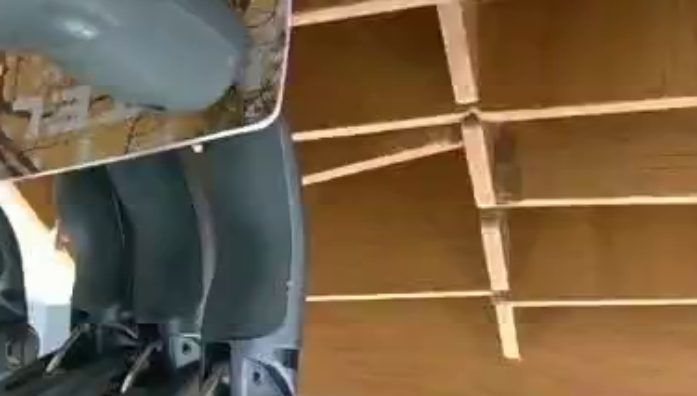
Estimate the camera's range to pixel <337, 281>. Report lengths in mm. A rough figure will do. Number only. 184
the depth at pixel <173, 248>? Report lengths in mm. A rough figure will do. Number only. 147
Which one is less deep in the scene, pixel <138, 177> or pixel <632, 393>? pixel <138, 177>
Report the depth value at pixel <590, 333>. Report lengths in mm. A rough figure will do. Number only. 194
What's the z-distance of pixel <339, 311> from the camera? Report lengths in mm. A rough figure will do. Number only. 210
Range to pixel <242, 183>? Report lengths in mm. A rough figure will do. Number only. 134
Distance, pixel <337, 281> to pixel <173, 248>? Report lengths in mm. A rough figure will do. Number only. 48
